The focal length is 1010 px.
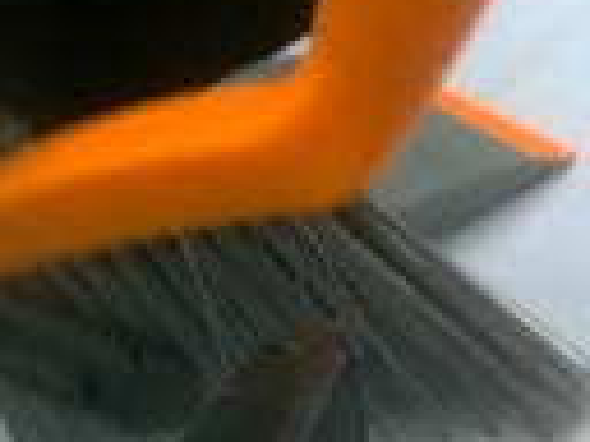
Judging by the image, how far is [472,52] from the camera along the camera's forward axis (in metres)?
0.50

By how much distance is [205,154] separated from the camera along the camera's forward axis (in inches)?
6.54

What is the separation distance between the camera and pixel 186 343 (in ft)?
0.67

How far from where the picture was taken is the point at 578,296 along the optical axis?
13.23 inches

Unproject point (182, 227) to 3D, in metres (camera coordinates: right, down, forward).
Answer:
(-0.018, 0.002, 0.181)

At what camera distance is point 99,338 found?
20.3 centimetres

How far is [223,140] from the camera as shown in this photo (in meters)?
0.16

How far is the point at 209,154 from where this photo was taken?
166 millimetres

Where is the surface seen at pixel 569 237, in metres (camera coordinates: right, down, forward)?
(0.101, 0.005, 0.363)

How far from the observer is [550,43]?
0.48 meters

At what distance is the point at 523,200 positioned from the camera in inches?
15.44
